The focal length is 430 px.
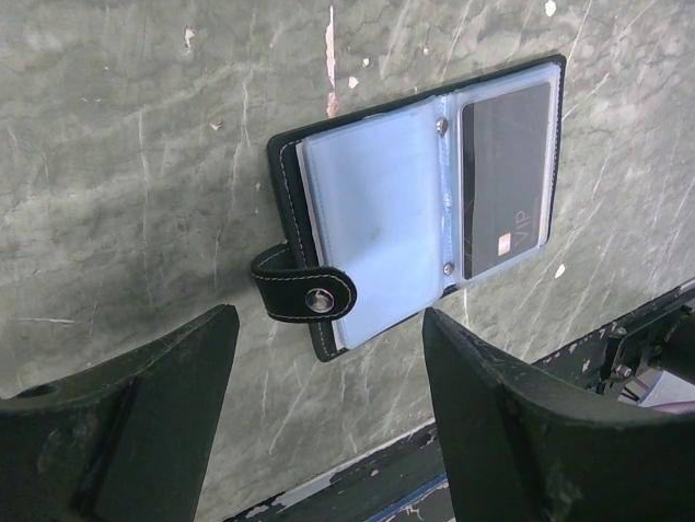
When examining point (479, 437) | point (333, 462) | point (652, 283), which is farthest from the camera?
point (652, 283)

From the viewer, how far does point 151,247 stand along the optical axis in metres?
0.142

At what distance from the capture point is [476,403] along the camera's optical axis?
0.309 ft

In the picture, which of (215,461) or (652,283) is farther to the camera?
(652,283)

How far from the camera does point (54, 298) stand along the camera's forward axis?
13.2cm

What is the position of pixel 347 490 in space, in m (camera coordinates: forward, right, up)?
(0.248, 0.000, -0.135)

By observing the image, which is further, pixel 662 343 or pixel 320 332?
pixel 662 343

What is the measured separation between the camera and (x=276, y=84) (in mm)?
144

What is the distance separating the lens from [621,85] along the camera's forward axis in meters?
0.248

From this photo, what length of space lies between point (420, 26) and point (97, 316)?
158mm

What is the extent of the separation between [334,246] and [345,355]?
0.065 metres

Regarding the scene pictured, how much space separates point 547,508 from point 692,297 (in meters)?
0.481

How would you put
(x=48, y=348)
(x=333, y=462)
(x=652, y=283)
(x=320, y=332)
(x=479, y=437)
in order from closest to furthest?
(x=479, y=437), (x=48, y=348), (x=320, y=332), (x=333, y=462), (x=652, y=283)

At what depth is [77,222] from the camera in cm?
12.8

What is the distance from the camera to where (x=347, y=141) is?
156 millimetres

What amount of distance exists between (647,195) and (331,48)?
0.922 ft

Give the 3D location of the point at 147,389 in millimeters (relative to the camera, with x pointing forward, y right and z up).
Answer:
(91, -43, -27)

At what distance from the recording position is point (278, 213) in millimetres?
162

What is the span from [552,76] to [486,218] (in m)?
0.071

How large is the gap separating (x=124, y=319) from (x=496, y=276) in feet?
0.639

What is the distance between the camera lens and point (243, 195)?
15.2cm

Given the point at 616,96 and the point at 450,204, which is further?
the point at 616,96

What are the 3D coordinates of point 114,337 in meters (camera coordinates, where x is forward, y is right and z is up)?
(0.146, -0.080, -0.026)
